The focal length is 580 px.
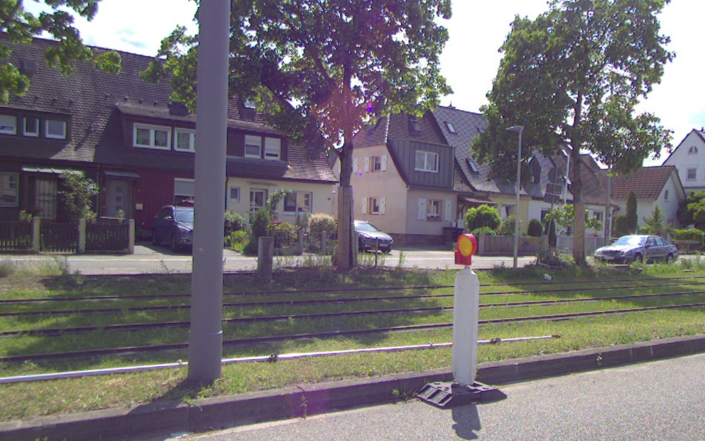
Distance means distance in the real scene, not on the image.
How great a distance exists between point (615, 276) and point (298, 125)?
11533 millimetres

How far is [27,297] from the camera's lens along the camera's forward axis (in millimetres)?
10067

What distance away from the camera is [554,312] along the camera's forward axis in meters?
10.7

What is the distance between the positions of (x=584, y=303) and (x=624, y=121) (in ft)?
48.5

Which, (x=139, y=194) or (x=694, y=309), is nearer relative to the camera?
(x=694, y=309)

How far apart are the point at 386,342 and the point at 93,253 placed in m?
15.0

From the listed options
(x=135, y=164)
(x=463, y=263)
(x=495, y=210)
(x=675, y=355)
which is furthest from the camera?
(x=495, y=210)

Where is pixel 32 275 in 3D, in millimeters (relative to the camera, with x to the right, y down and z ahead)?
(-6641, 1098, 11989)

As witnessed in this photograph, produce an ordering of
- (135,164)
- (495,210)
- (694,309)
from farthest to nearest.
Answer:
(495,210) > (135,164) > (694,309)

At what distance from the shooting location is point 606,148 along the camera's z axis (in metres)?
24.8

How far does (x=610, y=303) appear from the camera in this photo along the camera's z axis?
40.8 ft

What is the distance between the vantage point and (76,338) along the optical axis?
7.06 meters

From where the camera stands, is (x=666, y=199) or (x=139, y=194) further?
(x=666, y=199)

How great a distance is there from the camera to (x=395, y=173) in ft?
118

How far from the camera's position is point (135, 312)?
9.16 meters

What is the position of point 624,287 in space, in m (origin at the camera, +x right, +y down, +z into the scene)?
(7.38, 1.77, 15.83)

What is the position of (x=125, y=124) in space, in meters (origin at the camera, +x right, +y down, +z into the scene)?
(-10.70, -4.36, 27.47)

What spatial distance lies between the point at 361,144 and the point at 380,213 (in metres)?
4.90

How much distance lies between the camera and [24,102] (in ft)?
85.7

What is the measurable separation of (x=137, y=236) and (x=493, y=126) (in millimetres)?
16236

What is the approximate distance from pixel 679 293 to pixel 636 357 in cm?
875

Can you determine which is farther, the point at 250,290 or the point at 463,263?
the point at 250,290

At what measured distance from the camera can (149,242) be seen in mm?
24297
